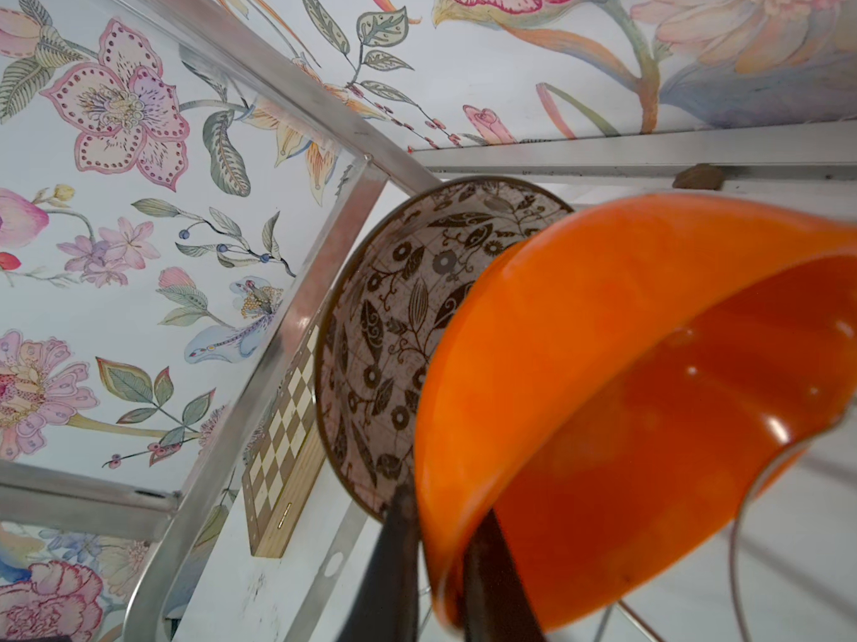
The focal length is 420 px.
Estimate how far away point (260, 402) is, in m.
0.176
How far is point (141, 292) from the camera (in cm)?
55.3
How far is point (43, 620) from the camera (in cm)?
57.0
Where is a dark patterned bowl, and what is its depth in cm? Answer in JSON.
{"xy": [412, 269], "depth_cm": 18.0}
